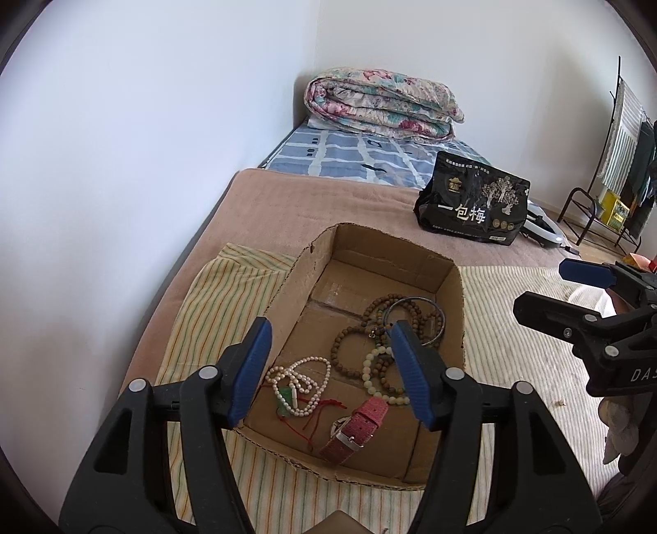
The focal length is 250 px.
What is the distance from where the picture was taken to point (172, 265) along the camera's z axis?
326 millimetres

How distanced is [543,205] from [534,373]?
88.64 inches

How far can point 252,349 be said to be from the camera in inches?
3.44

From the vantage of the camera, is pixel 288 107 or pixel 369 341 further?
pixel 288 107

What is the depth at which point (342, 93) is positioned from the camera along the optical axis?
916 millimetres

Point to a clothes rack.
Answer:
(590,211)

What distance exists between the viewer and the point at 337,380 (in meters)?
0.225

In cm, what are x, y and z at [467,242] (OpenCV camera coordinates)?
(26.8, -3.2, 44.1)

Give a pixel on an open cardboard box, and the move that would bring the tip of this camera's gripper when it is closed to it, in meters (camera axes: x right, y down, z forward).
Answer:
(449, 288), offset (0.145, 0.000, 0.151)

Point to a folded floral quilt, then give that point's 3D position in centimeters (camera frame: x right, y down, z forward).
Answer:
(382,102), at (23.1, -69.1, 95.0)

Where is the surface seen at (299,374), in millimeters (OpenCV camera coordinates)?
(-28, 106, 217)

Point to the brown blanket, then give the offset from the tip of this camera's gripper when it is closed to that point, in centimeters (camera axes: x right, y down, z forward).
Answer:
(307, 206), offset (-4.1, -13.6, 33.9)

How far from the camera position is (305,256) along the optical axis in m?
0.269

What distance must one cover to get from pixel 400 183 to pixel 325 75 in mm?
645

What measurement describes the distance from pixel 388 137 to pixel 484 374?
106.8cm

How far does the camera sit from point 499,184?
395 mm

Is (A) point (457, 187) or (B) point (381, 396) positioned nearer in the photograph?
(B) point (381, 396)

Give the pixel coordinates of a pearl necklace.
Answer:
(302,384)

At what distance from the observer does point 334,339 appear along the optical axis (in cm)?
26.0

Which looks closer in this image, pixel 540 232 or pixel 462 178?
pixel 462 178

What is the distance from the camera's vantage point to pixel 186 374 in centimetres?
20.7

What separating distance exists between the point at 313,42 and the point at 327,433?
5.364 ft

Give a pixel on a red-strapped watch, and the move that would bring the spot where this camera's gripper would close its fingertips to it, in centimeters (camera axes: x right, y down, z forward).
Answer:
(354, 431), offset (1.7, 8.1, 1.1)
